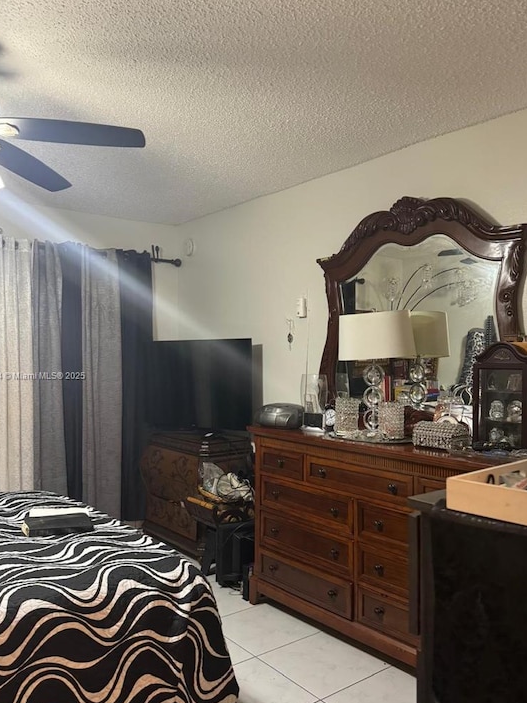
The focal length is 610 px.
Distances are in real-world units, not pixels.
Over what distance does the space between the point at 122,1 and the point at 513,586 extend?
75.1 inches

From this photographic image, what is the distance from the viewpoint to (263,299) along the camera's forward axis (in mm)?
4120

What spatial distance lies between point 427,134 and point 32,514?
2475 millimetres

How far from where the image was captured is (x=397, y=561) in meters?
2.58

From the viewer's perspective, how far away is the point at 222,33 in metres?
2.07

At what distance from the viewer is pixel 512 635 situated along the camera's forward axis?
1.02m

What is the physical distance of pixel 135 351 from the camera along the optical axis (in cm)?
471

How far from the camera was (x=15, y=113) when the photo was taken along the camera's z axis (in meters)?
2.74

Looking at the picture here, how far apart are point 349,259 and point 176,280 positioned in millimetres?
2075

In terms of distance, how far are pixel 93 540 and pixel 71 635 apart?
52 cm

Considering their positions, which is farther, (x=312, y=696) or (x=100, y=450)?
(x=100, y=450)

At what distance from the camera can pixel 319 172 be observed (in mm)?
3560

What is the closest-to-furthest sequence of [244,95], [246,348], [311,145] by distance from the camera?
1. [244,95]
2. [311,145]
3. [246,348]

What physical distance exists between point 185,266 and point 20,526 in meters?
2.92

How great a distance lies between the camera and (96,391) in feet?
14.9

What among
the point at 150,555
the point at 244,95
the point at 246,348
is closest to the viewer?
the point at 150,555

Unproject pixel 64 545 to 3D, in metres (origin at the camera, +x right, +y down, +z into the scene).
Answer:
(-0.73, 0.71, 2.20)

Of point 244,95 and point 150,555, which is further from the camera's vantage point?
point 244,95

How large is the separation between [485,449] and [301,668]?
1.27m

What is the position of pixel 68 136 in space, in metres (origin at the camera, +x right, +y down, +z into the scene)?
(-0.72, -0.80, 2.31)

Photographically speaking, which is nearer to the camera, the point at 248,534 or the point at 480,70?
the point at 480,70

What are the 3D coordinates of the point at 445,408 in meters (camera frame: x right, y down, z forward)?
(0.85, 0.27, 2.83)

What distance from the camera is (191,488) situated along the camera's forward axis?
13.2 ft
